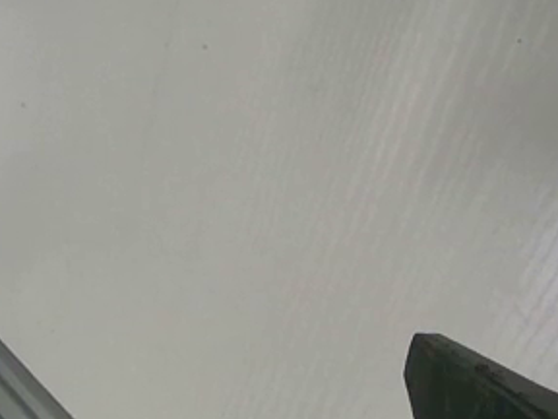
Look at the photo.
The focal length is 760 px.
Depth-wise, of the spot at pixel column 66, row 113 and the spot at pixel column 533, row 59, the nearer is the spot at pixel column 533, row 59.
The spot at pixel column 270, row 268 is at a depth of 30.0 centimeters.
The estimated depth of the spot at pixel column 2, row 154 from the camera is 39.8 centimeters.
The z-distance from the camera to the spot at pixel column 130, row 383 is 37.0 centimeters.
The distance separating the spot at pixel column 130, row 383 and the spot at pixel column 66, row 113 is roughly 13.6 centimeters.
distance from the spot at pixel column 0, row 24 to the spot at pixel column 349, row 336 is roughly 23.8 centimeters
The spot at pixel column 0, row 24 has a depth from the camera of 37.6 centimeters.
